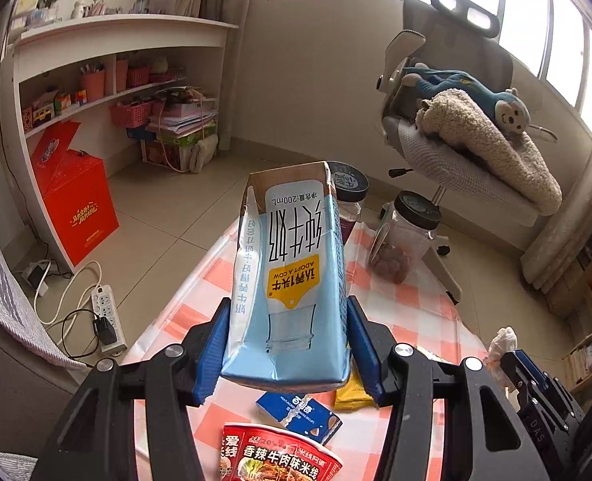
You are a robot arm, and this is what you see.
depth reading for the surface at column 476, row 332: 74 centimetres
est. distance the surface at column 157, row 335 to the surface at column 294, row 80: 121 centimetres
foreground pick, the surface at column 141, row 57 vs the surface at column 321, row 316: The surface at column 321, row 316
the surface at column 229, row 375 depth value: 8 centimetres
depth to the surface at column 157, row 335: 30 centimetres
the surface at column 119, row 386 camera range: 5 centimetres
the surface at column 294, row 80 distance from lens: 104 centimetres
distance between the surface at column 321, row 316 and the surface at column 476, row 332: 102 centimetres
